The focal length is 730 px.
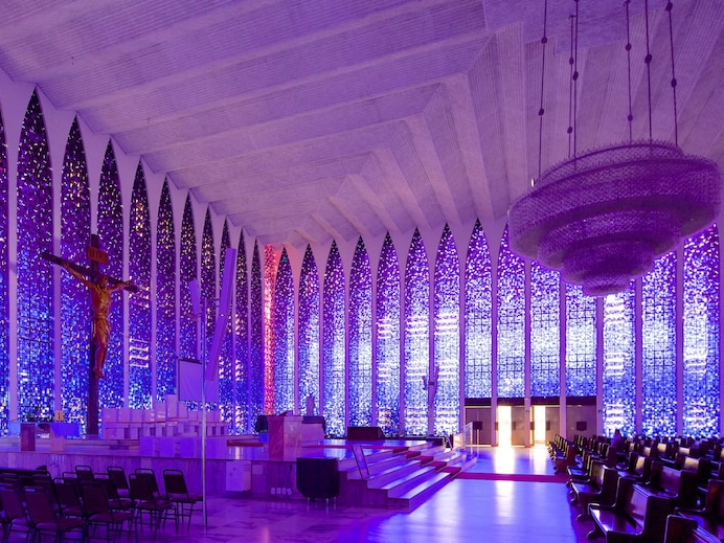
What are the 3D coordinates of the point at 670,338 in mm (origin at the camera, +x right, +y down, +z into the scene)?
(9350, 2042, 23213)

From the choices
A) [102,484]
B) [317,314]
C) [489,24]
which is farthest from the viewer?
[317,314]

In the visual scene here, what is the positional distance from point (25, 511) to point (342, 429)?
2054 centimetres

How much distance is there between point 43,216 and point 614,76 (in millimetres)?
11858

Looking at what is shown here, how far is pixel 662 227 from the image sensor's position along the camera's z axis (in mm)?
8179

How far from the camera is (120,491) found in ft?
26.0

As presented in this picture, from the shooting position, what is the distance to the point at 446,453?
50.6ft

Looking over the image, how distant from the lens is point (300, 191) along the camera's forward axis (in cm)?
2114

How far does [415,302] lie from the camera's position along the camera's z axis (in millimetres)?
25854

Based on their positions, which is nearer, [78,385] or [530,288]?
[78,385]

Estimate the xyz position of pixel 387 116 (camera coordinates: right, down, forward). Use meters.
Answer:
(0.57, -3.53, 16.76)

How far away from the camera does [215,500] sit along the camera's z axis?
9176 millimetres

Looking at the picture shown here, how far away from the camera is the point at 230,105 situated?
1599 cm

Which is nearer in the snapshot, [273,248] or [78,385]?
[78,385]

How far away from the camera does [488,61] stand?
47.6 ft

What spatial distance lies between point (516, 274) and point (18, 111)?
16494 millimetres

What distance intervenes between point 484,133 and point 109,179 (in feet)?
30.1

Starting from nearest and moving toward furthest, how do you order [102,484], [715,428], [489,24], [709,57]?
[102,484]
[489,24]
[709,57]
[715,428]

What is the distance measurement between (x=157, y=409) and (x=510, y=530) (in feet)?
36.2

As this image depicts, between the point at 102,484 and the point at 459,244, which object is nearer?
the point at 102,484

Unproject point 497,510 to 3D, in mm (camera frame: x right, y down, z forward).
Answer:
(1579, 2804, 8769)

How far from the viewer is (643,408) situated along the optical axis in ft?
76.2

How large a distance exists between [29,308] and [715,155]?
58.9ft
